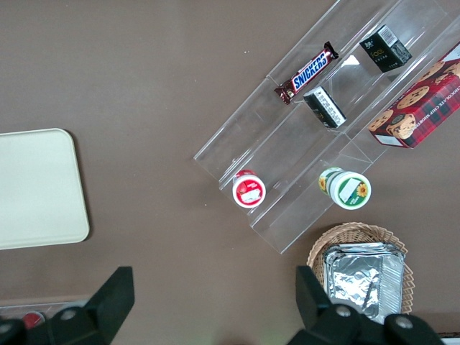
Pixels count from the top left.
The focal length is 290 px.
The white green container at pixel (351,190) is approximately 48 mm in width.
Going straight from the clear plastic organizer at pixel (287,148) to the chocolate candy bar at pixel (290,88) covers 160 mm.
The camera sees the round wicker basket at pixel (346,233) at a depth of 640 mm.
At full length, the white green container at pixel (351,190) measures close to 79 mm.
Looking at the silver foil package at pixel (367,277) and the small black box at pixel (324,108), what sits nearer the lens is the small black box.
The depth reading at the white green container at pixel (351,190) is 386 mm.
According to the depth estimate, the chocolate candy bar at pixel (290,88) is 494 mm from the camera.
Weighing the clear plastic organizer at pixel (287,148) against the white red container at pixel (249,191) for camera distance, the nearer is the white red container.
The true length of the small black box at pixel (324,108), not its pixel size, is 70 mm.
